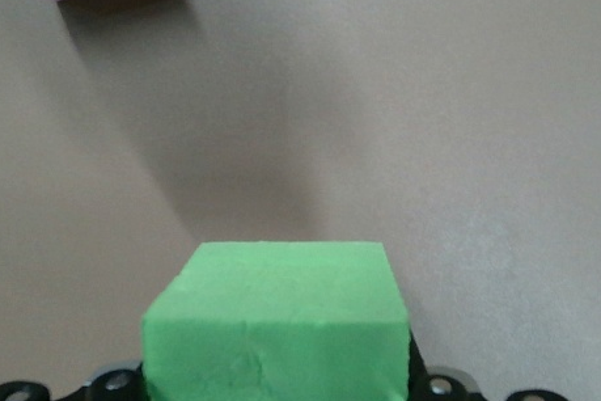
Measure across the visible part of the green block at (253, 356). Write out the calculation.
True size ≈ 5.7 cm
Edge pixels: (144, 356), (407, 356)
Apparent size = 407 - 144 = 263 px
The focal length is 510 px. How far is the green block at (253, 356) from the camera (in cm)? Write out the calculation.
Depth = focal length * true size / apparent size = 510 * 5.7 / 263 = 11.1 cm
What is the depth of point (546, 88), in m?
0.235
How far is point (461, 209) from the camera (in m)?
0.246
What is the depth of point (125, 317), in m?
0.264
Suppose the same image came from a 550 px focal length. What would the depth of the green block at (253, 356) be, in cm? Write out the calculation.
Depth = focal length * true size / apparent size = 550 * 5.7 / 263 = 11.9 cm
